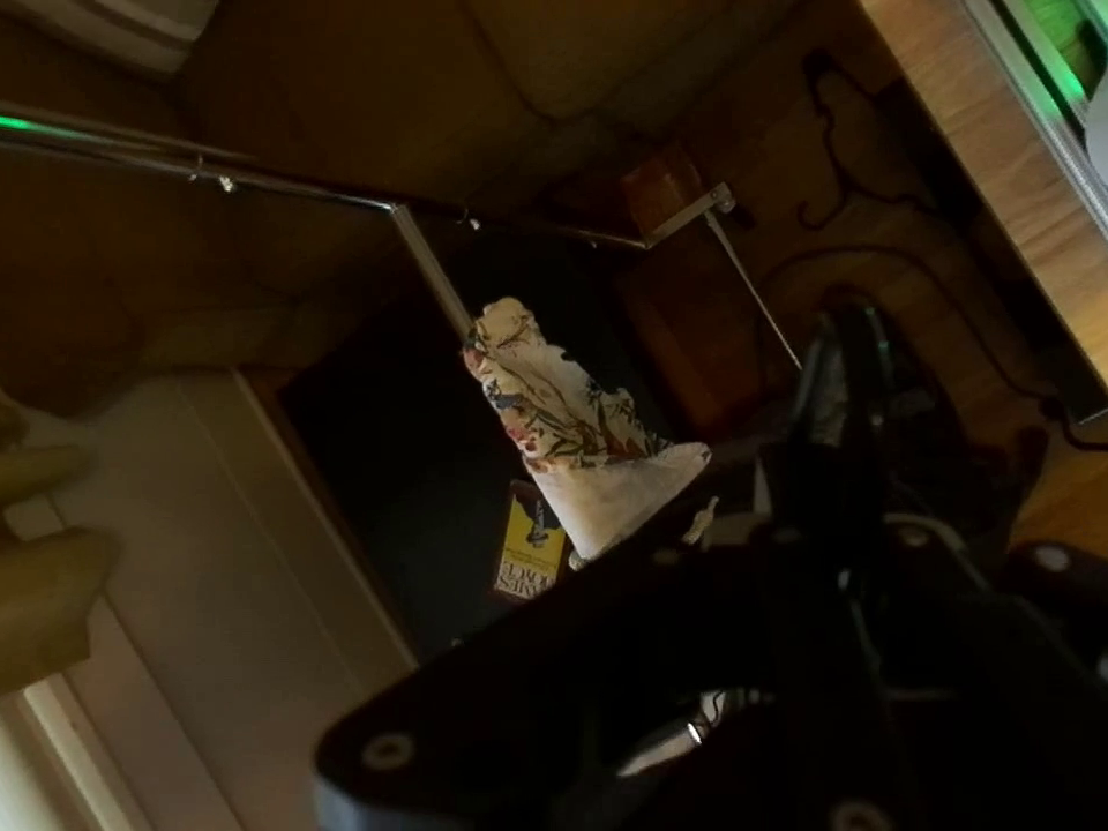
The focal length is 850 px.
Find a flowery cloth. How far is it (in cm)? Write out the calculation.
Location: (611, 471)
Opposite edges: (466, 366), (656, 512)
Apparent size = √((656 − 466)² + (512 − 366)²) = 240 px
Physical size ≈ 24.2 cm
Depth = focal length × physical size / apparent size = 850 × 24.2 / 240 = 85.7 cm
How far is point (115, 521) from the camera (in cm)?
144.3
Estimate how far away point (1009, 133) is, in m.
0.755
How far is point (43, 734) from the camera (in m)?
1.149
